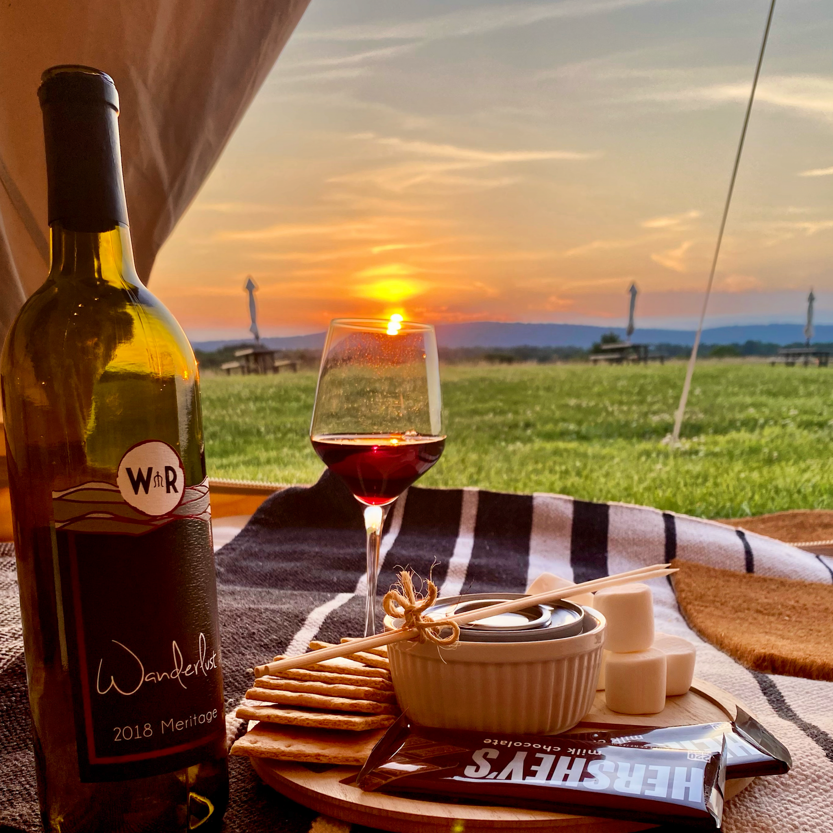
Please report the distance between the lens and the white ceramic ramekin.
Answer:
48.7 centimetres
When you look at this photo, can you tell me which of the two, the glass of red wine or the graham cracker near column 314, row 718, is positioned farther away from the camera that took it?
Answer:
the glass of red wine
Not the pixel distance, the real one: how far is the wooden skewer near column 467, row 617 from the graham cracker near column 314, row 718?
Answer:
8.0 centimetres
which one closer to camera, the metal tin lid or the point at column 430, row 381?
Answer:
the metal tin lid
